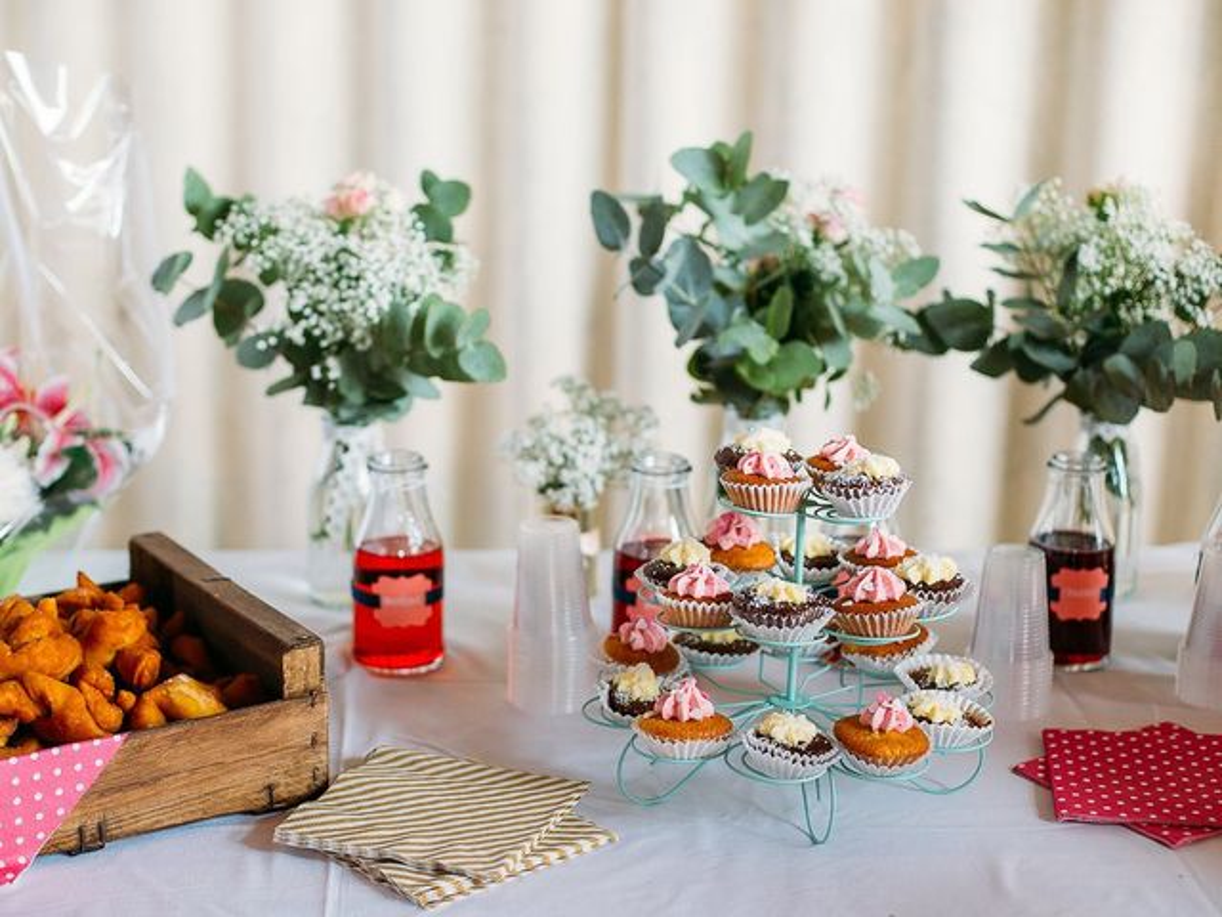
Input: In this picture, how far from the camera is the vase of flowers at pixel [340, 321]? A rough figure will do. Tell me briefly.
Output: That's 1.8 m.
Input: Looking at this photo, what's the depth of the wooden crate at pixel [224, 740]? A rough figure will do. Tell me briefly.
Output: Approximately 1.5 m.
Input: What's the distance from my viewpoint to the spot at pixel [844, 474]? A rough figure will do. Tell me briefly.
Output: Roughly 1.5 m.
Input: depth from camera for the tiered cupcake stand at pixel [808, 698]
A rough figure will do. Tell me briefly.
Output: 1.6 m.
